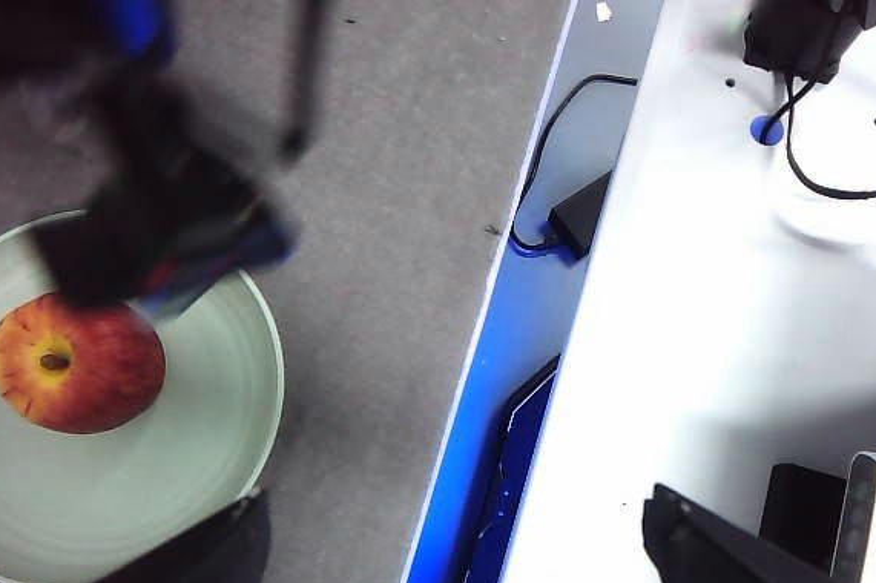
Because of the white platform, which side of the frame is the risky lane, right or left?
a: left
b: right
b
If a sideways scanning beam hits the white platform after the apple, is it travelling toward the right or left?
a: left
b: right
b
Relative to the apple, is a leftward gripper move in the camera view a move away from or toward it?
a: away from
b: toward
b
